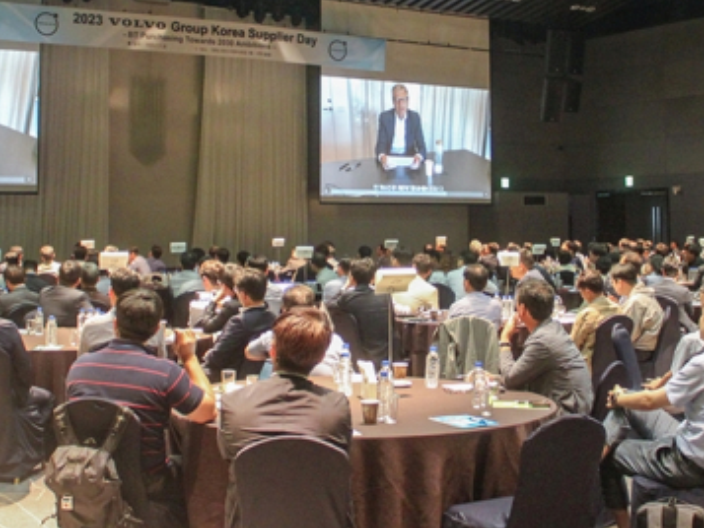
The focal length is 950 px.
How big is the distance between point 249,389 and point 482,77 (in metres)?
14.7

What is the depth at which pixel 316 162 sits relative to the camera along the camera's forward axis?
53.0 feet

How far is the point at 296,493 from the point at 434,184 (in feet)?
45.1

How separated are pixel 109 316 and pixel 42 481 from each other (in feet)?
3.49

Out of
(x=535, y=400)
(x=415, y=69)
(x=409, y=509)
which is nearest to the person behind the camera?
(x=409, y=509)

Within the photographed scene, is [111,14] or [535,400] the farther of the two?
[111,14]

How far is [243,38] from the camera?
45.2ft

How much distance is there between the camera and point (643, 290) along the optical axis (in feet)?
24.4

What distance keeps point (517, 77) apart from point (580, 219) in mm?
3260

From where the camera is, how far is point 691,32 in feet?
58.4

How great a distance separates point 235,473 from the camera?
9.24ft

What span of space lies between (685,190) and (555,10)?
4.21 m

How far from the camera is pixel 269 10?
50.5ft

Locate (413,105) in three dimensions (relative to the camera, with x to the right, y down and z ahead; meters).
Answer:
(1.05, -2.72, 16.16)

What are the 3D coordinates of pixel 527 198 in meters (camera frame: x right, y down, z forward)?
(3.50, -1.32, 18.80)

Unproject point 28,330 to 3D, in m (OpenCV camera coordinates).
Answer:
(-2.33, 0.47, 6.98)

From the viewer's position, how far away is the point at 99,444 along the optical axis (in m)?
3.64

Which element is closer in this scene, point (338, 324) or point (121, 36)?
point (338, 324)

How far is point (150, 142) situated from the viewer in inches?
613

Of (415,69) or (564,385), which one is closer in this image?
(564,385)

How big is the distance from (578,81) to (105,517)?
594 inches

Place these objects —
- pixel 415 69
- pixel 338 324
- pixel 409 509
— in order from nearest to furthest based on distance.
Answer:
pixel 409 509 → pixel 338 324 → pixel 415 69

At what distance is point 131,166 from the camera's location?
1543 centimetres
